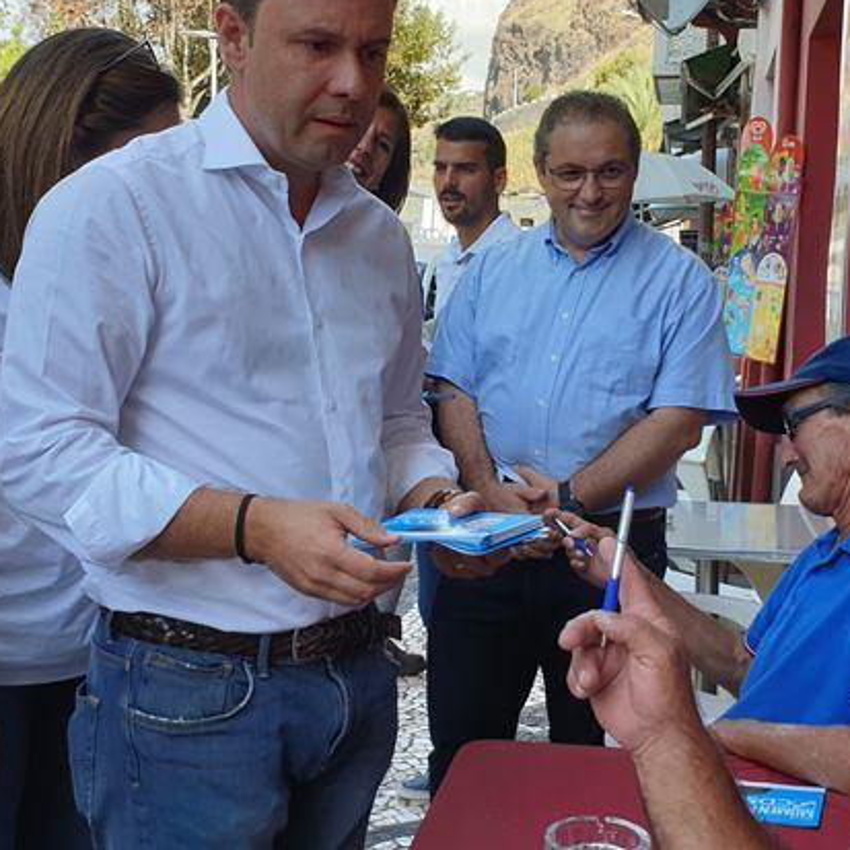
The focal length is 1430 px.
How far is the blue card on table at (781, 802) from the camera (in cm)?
206.1
